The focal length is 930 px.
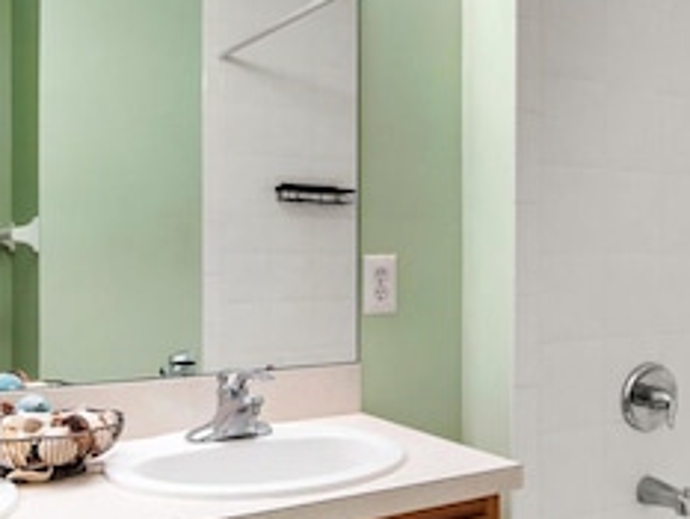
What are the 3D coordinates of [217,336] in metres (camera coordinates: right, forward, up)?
(-0.24, 1.85, -0.15)

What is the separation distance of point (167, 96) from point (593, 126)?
0.91 metres

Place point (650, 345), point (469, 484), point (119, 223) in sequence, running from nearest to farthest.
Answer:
1. point (469, 484)
2. point (119, 223)
3. point (650, 345)

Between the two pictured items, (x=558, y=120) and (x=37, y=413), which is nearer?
(x=37, y=413)

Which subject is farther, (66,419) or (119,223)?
(119,223)

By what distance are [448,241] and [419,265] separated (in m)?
0.10

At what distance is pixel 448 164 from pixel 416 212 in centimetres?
14

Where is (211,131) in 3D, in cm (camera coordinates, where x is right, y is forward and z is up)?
(-25, 184, 25)

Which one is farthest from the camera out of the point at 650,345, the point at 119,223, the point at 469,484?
the point at 650,345

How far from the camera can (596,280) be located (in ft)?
6.65

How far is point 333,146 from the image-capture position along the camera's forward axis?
195 cm

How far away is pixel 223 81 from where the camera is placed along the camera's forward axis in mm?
1848

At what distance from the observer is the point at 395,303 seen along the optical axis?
2018mm

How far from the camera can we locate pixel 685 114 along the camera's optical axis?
7.13ft

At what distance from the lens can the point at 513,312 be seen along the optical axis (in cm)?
193

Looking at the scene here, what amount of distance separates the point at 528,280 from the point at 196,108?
0.76 m

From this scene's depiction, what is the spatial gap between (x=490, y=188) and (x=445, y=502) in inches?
31.3

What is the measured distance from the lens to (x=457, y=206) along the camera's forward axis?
6.87ft

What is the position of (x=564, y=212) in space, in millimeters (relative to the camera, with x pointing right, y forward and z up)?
(486, 1984, 104)

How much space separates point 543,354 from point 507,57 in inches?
25.1

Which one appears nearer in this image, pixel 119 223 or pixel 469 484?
pixel 469 484

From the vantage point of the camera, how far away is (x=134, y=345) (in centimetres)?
176

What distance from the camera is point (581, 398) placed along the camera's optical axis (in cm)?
201
